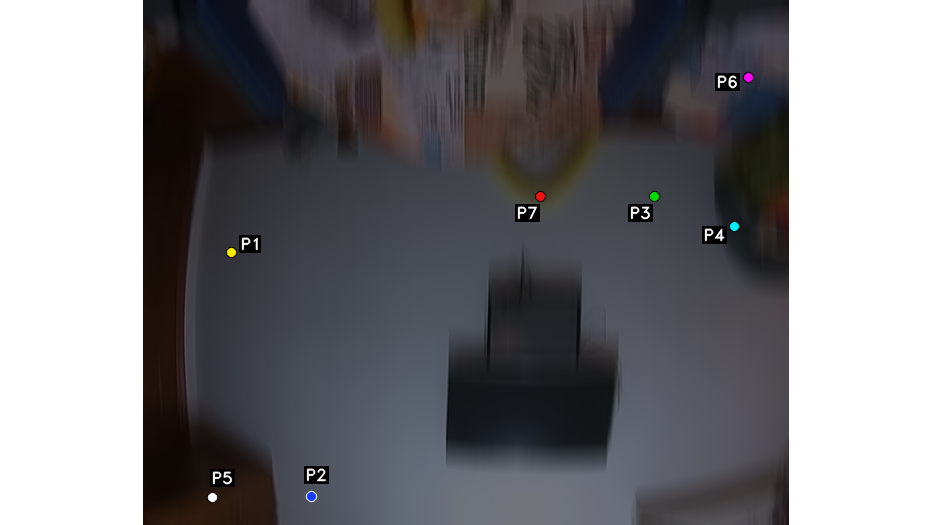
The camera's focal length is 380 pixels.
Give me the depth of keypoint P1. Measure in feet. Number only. 6.5
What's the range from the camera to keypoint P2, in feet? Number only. 5.8
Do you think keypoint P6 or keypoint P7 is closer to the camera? keypoint P6
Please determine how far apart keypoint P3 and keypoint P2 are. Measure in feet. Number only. 7.9
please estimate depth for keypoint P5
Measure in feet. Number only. 4.2
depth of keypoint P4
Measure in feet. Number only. 4.5
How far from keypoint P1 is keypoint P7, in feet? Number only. 5.9
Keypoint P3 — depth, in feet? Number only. 5.2
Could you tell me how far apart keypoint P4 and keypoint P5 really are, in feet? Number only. 9.1
